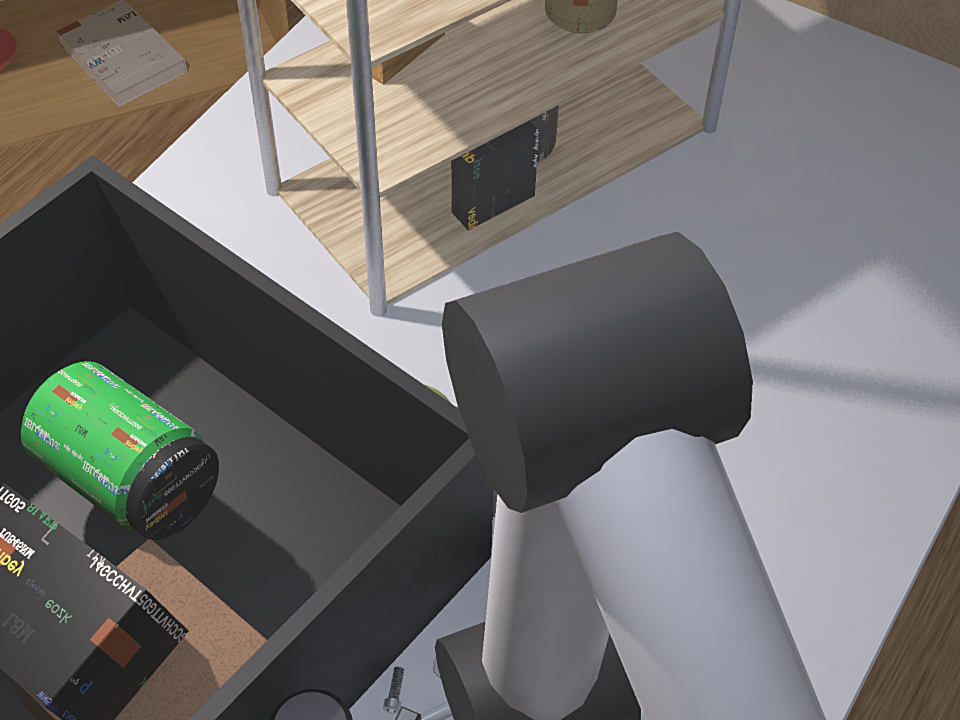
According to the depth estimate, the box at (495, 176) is 128.6 cm from the camera.
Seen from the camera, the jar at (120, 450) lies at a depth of 102.8 cm.
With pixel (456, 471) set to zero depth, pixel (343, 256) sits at 32.3 cm.
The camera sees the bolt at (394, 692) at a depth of 105.7 cm.
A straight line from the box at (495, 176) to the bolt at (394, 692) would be 46.3 cm long.
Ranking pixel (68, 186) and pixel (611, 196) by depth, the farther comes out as pixel (611, 196).
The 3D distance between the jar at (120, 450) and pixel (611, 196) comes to 53.5 cm.
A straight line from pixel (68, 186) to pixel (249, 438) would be 24.1 cm long.
